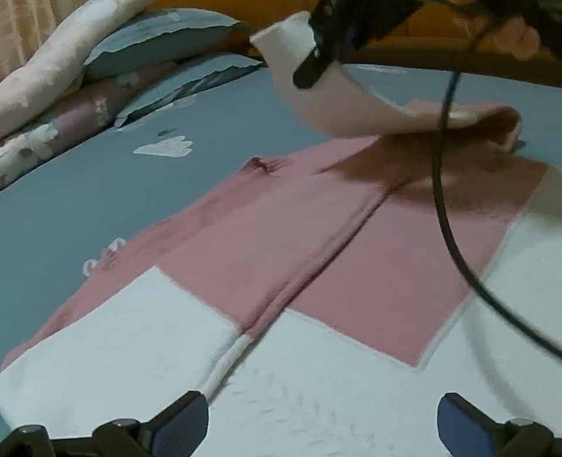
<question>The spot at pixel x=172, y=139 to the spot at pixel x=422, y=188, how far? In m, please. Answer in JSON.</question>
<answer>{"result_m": 0.44}</answer>
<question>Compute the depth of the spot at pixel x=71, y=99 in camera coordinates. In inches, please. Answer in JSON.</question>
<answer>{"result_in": 35}</answer>
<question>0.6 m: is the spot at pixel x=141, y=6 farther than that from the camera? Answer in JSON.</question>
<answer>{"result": true}</answer>
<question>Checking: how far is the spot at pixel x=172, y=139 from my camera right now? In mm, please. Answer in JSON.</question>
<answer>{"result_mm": 673}</answer>
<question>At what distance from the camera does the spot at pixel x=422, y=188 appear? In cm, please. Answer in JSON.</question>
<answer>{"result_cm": 37}</answer>
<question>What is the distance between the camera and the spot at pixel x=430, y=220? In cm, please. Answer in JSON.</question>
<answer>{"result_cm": 32}</answer>
